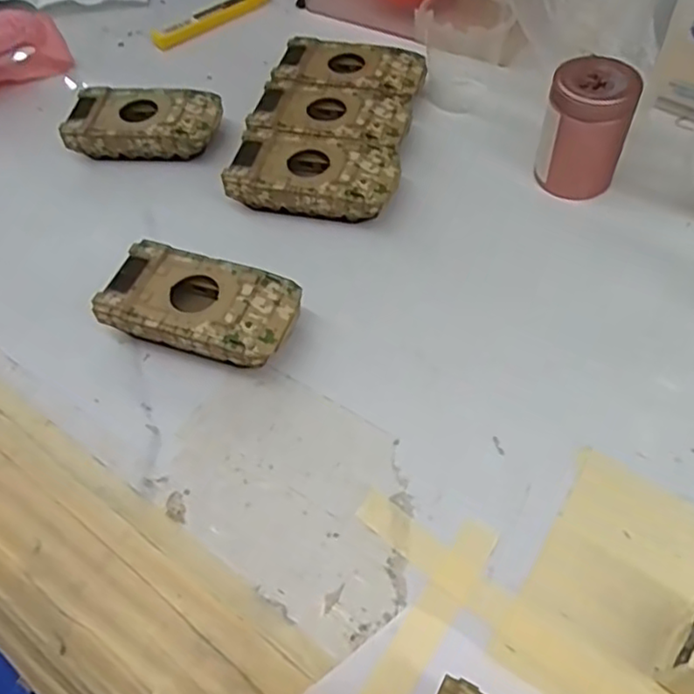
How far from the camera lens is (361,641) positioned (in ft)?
0.85

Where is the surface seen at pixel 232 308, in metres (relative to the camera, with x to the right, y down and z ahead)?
(-0.056, -0.019, 0.325)

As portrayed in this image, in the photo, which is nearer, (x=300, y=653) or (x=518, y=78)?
(x=300, y=653)

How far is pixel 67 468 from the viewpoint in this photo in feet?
1.00

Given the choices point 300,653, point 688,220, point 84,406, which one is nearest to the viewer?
point 300,653

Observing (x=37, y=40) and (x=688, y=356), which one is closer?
(x=688, y=356)

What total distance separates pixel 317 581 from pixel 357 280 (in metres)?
0.16

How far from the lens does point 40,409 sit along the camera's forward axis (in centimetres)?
32.7

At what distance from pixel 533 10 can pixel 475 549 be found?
1.012 ft

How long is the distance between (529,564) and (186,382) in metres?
0.18

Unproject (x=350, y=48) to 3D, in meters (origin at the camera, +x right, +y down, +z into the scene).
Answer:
(0.003, -0.204, 0.454)

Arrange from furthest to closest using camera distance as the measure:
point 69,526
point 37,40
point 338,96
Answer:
point 37,40, point 338,96, point 69,526

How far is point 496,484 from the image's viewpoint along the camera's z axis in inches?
11.52

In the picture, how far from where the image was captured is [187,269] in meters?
0.34

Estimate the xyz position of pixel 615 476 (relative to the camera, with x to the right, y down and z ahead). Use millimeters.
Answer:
(116, 56, 292)

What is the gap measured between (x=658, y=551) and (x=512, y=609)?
0.211 ft

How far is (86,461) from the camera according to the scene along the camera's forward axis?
308mm

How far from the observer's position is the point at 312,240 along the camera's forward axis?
388 millimetres

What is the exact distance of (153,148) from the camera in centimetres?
41.6

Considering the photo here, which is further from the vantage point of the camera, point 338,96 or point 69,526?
point 338,96

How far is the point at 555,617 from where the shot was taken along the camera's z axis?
261 millimetres

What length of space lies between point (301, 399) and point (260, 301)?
2.05 inches

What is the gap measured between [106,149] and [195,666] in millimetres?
314
